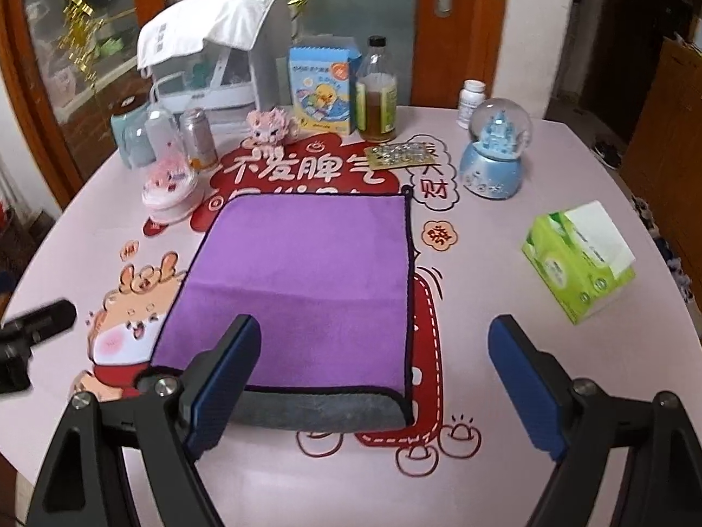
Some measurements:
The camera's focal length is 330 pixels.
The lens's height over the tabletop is 328 mm.
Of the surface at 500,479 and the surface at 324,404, the surface at 324,404 is higher.
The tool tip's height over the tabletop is 210 mm.
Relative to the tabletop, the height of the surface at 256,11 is 255 mm.
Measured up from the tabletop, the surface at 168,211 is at 24 mm.
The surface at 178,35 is 240 mm above the tabletop.
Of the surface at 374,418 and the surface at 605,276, the surface at 374,418 is lower.
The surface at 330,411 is 21 mm above the tabletop.
